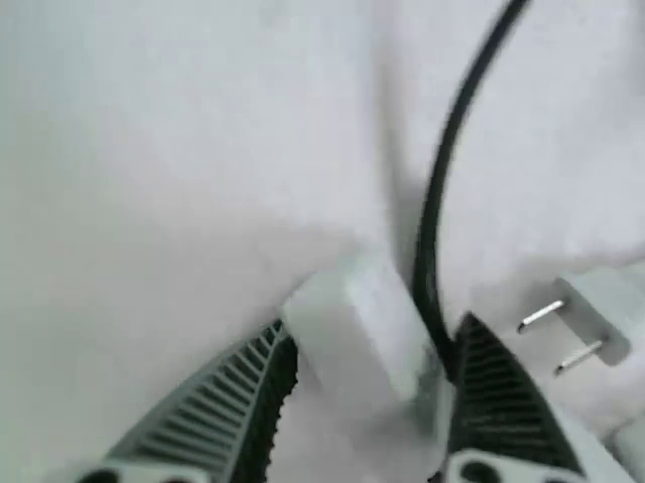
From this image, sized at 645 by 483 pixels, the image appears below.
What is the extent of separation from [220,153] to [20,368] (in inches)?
3.24

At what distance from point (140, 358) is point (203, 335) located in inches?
0.74

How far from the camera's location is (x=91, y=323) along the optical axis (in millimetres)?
123

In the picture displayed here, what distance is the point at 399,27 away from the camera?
0.105 metres

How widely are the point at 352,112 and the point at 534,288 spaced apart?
6.8 centimetres

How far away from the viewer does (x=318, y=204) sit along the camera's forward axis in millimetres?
115

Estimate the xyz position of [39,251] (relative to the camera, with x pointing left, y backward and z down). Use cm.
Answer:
(6.9, -11.7, 0.4)

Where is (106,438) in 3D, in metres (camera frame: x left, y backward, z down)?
(0.059, -0.133, 0.058)

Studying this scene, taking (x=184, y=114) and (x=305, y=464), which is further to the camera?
(x=305, y=464)

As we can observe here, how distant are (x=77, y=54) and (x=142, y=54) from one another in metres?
0.015

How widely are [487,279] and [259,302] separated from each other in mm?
61

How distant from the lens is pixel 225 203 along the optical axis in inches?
4.50

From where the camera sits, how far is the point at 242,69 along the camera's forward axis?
0.106m

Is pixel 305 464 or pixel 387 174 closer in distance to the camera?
pixel 387 174

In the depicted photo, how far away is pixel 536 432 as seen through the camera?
0.084 metres

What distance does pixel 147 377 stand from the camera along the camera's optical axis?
12.7 centimetres

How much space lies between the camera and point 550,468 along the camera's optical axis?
0.250ft

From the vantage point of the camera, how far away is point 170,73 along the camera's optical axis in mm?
106

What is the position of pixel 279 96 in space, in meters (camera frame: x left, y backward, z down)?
(0.008, -0.108, -0.033)

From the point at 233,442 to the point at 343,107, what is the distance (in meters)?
0.076

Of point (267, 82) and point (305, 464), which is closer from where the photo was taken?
point (267, 82)
